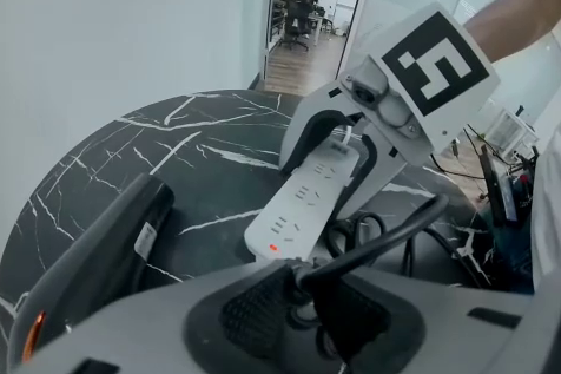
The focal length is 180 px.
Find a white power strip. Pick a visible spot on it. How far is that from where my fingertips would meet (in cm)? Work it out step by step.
Where the fingertips would meet: pixel (312, 256), depth ~ 11.0 cm
White power strip: pixel (286, 230), depth ~ 14.6 cm
Forward = object depth - fingertip depth = 14.6 - 11.0 = 3.6 cm
Right of the fingertips ~ -1.9 cm
Down from the fingertips ~ -0.6 cm
Total distance = sqrt(forward**2 + right**2 + down**2) = sqrt(3.6**2 + (-1.9)**2 + (-0.6)**2) = 4.1 cm
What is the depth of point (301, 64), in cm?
258.8
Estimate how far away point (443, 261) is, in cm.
17.8
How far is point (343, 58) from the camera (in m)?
1.810
